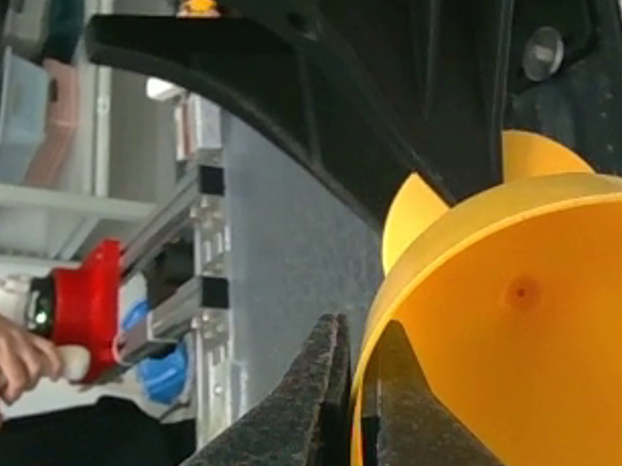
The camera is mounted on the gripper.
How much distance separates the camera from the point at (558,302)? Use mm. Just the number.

164

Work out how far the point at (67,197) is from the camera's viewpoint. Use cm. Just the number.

212.4

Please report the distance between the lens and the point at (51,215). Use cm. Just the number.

215.6

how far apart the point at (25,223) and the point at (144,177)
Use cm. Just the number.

30.7

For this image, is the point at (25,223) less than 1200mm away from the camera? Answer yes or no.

No

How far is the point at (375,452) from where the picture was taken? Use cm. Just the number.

8.9

